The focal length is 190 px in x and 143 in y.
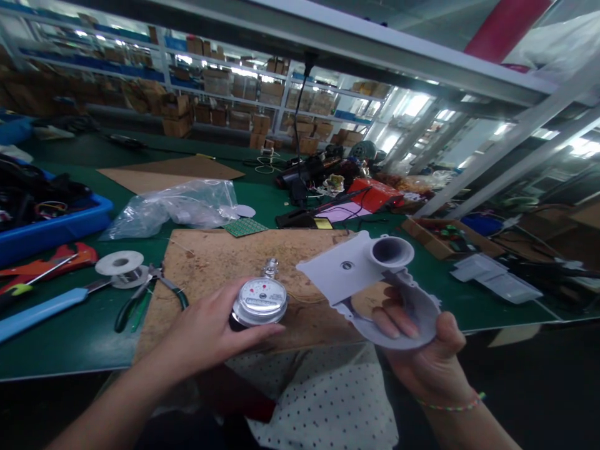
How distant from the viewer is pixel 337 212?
667 millimetres

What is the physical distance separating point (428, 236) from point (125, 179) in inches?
36.37

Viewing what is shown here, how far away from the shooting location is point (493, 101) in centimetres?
71.3

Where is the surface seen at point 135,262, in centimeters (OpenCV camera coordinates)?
(-26.1, 7.8, 28.1)

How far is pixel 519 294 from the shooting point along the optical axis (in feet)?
1.562

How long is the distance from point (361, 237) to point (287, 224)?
1.057ft

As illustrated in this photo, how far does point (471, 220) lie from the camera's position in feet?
2.687

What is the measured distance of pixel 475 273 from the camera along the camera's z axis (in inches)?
19.93

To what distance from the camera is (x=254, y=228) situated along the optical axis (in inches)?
18.55

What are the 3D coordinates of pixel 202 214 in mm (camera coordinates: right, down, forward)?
(-233, -32, 441)

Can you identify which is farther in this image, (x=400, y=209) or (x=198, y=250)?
(x=400, y=209)

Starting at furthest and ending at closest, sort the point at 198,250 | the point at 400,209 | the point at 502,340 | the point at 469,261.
the point at 502,340
the point at 400,209
the point at 469,261
the point at 198,250

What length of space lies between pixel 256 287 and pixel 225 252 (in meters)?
0.169

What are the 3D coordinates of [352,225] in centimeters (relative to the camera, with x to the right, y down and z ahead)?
(16.1, 0.2, 63.4)

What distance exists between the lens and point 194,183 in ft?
1.328

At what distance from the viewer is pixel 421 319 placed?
216mm

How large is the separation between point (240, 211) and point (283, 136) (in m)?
4.137

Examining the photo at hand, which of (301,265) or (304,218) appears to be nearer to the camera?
(301,265)

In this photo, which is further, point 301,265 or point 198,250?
point 198,250

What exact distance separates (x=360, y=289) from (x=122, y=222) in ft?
1.573

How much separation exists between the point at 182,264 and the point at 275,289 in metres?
0.202

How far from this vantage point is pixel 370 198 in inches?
28.45

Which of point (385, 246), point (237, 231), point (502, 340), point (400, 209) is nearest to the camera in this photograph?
point (385, 246)
